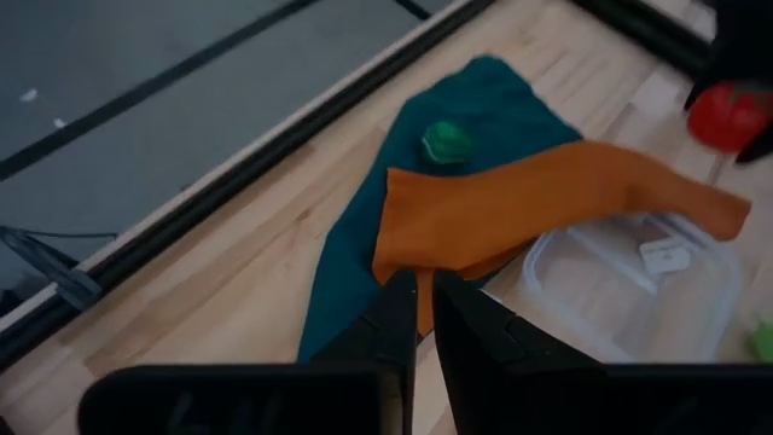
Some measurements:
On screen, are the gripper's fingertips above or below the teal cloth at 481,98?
In the 2D image, the gripper's fingertips are below the teal cloth at 481,98.

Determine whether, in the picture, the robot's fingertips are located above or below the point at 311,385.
In the picture, the robot's fingertips are above the point at 311,385.

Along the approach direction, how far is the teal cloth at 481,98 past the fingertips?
0.432 m more.

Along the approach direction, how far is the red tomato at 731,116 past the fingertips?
0.187 m more.

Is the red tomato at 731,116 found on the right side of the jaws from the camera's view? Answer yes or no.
yes

